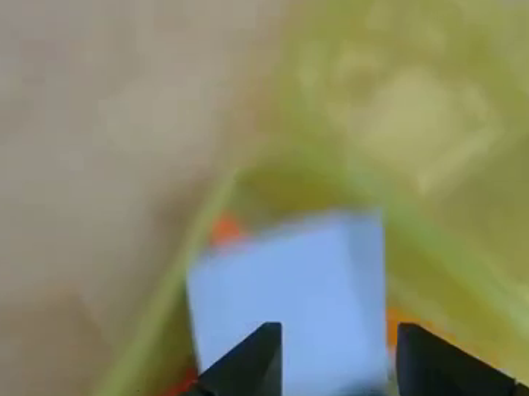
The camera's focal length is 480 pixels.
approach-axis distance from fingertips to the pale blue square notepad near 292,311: 2 inches
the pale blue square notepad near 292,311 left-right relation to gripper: Left
